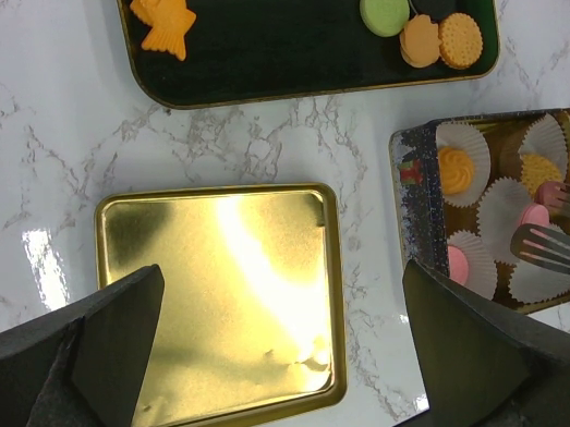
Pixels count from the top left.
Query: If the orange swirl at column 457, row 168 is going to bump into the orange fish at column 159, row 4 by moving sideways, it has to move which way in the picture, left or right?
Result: left
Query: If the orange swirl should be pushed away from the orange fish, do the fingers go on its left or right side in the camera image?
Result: left
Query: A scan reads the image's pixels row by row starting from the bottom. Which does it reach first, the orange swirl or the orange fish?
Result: the orange swirl
